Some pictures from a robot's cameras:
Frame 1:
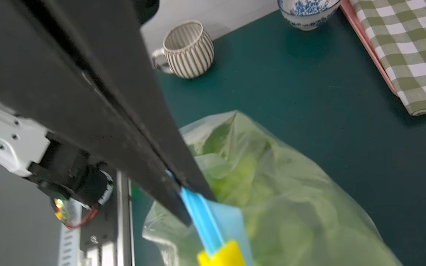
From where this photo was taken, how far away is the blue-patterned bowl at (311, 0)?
About 21.5 inches.
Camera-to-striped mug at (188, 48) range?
About 20.2 inches.
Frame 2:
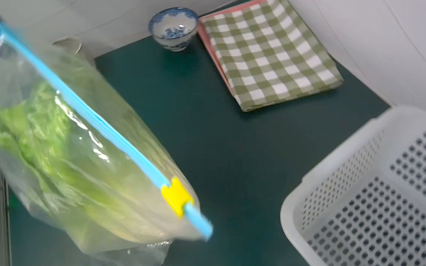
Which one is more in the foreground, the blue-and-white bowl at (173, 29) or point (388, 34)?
Point (388, 34).
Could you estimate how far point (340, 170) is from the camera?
About 13.4 inches.
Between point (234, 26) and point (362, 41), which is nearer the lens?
Point (362, 41).
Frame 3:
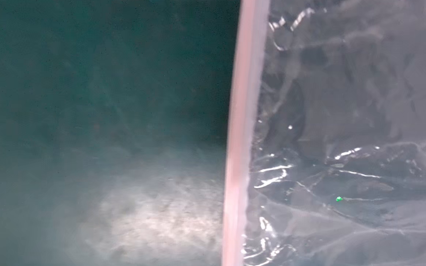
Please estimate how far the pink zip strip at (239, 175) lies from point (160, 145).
About 2.1 inches.
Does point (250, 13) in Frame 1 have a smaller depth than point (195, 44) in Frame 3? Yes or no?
No.
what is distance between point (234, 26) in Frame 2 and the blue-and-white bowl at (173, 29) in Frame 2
About 6.5 inches.
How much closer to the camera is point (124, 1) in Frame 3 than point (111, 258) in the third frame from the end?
9.2 inches.
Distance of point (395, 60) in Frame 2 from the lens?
About 19.9 inches.
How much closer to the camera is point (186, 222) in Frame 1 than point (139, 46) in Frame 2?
23.9 inches.
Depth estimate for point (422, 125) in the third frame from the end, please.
About 15.0 inches.
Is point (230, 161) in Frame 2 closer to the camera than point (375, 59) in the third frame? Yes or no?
No.
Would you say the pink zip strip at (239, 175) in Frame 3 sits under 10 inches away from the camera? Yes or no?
Yes.
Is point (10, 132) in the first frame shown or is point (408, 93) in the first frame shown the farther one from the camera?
Point (408, 93) in the first frame shown.
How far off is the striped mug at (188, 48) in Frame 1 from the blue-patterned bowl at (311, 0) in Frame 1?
About 10.6 inches.
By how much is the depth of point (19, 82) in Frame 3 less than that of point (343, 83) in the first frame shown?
11.8 inches.
